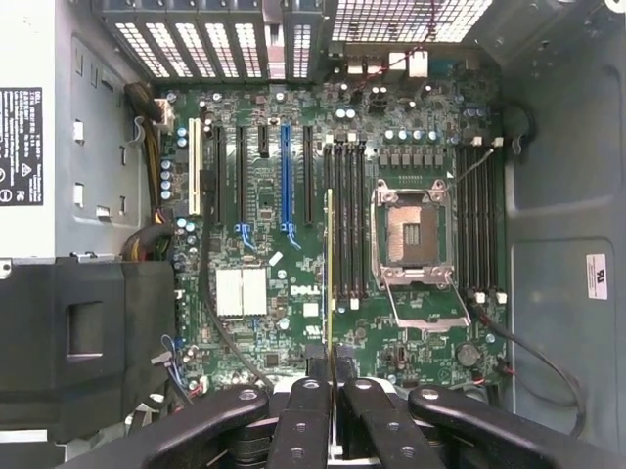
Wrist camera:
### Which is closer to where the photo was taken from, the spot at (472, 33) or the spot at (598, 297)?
Looks like the spot at (598, 297).

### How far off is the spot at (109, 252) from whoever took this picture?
10.5 in from the camera.

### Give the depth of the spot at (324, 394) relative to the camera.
Around 4.1 in.

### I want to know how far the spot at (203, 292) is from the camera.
The depth is 13.6 in.

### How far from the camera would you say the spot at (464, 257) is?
It's about 14.2 in away.

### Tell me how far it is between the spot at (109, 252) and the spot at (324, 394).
Looks like 8.6 in.

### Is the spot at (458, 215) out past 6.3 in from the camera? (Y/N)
Y

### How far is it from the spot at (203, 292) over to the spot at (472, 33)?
Around 12.5 in.

